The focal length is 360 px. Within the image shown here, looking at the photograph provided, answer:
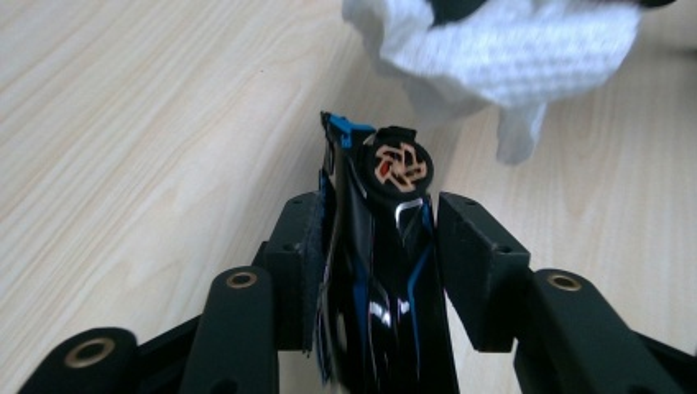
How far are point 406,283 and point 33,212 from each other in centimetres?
17.8

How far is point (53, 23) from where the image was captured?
0.681 ft

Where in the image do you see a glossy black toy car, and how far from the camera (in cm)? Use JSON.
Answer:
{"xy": [387, 247], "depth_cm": 8.1}

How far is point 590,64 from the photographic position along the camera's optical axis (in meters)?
0.081

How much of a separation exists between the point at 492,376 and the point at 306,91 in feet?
0.549

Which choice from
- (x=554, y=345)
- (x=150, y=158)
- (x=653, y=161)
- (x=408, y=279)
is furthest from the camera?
(x=653, y=161)

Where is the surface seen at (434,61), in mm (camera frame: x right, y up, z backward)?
(19, 30, -79)

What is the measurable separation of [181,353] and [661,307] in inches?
7.99

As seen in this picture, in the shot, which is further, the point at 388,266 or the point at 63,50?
the point at 63,50

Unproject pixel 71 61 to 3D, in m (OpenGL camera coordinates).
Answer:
(-0.155, 0.076, -0.198)

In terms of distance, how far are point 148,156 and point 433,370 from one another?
16.6cm

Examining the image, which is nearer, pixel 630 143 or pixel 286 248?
pixel 286 248

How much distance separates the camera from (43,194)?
0.545 ft

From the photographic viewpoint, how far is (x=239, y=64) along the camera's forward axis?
0.673ft

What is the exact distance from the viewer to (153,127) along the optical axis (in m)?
0.185

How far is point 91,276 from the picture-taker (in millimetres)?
153

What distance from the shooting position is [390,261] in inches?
3.16

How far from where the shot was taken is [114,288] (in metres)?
0.152
